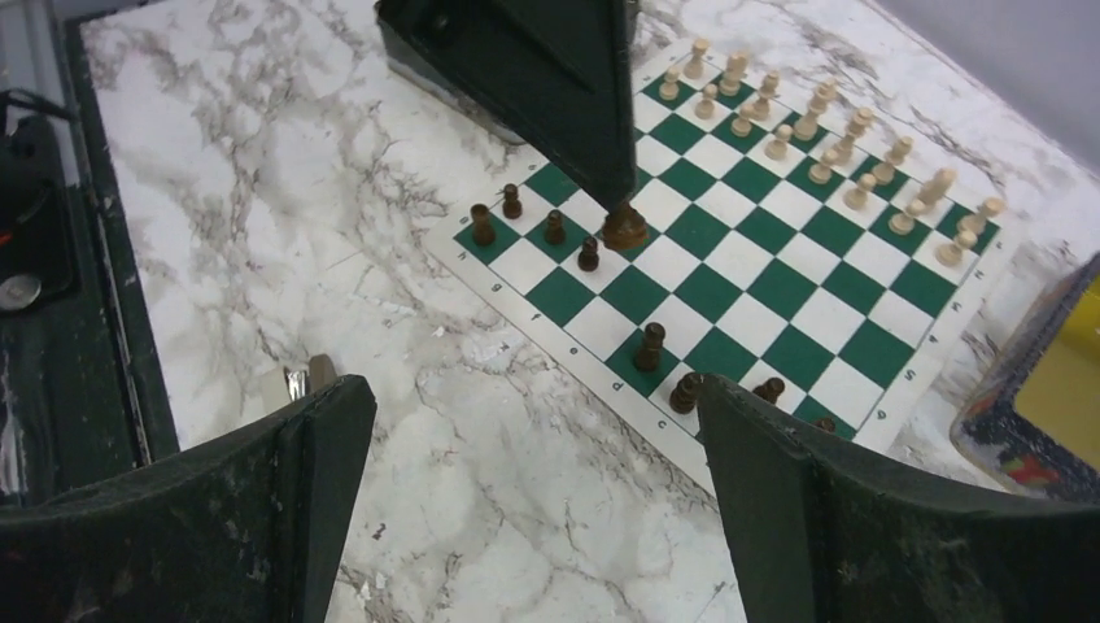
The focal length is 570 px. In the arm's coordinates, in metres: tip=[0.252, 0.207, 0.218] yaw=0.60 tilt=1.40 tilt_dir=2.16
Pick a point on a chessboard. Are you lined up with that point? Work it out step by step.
Chessboard: pixel (765, 313)
Where the gripper would land if lowered vertically: (537, 526)
Offset right in the image ~ 0.159 m
Offset up in the image ~ 0.138 m
Image right, in the arm's axes = (cos(yaw), sin(yaw)) = (cos(0.60), sin(0.60)) = (0.825, 0.565)
Image up, in the arm's axes = (-sin(yaw), cos(yaw)) = (-0.565, 0.825)
Move = offset right * image right + offset up * image up = 0.159 * (0.825, 0.565) + 0.138 * (-0.565, 0.825) = (0.053, 0.204) m
Target = tip + move = (0.252, 0.207) + (0.053, 0.204) = (0.305, 0.411) m
Length of the move = sqrt(0.053**2 + 0.204**2) = 0.211 m
Lined up (within 0.02 m)? 0.211 >= 0.02, so no
